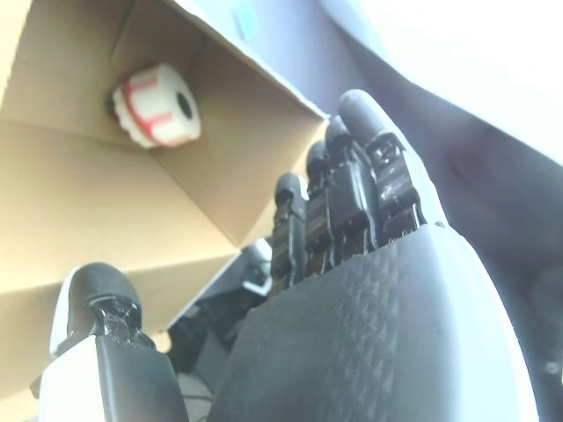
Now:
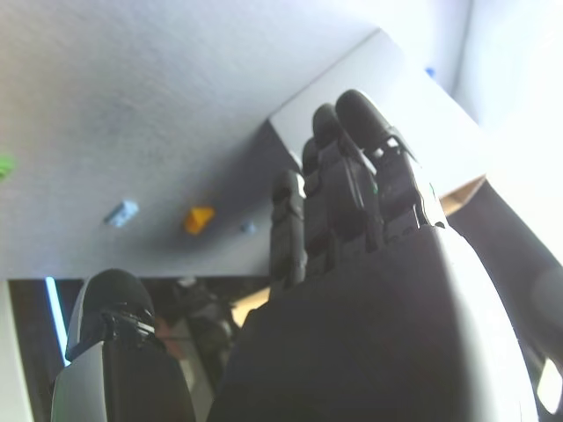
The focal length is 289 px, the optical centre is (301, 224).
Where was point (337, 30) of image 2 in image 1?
out of view
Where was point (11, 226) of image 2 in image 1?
out of view
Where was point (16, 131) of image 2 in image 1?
out of view
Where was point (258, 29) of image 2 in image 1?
out of view
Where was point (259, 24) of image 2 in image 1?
out of view
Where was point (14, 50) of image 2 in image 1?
out of view
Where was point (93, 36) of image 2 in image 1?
out of view
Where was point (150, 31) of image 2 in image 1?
out of view
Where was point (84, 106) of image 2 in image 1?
out of view
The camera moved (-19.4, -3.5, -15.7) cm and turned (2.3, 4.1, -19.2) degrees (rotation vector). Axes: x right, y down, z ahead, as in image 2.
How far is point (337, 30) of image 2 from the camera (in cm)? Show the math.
Match in image 1: out of view, so can't triangulate
Depth ~ 25.8 cm
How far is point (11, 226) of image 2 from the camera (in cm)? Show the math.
Match in image 1: out of view, so can't triangulate
Depth ~ 26.4 cm
